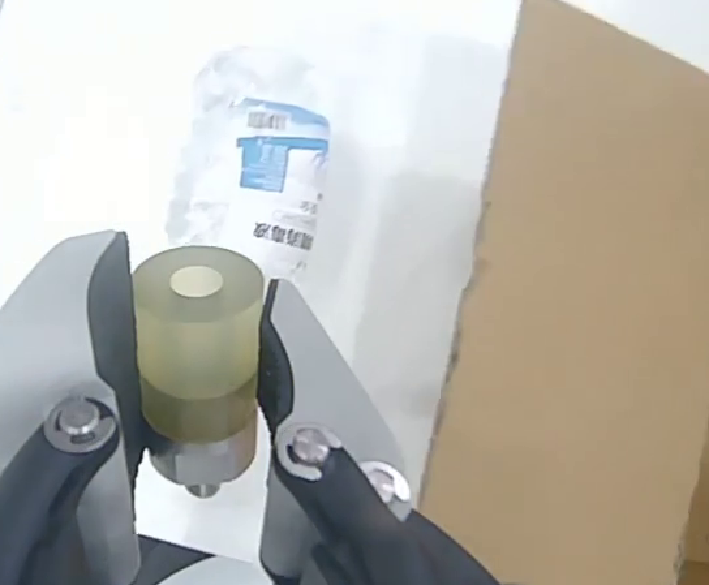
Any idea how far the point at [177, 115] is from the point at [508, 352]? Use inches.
9.6 inches

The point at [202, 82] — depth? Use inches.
12.7 inches

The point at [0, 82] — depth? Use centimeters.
32.3 centimeters

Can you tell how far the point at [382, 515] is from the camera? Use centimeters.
8.5 centimeters

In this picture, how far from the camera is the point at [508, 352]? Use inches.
8.0 inches

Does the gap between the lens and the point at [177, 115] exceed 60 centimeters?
No

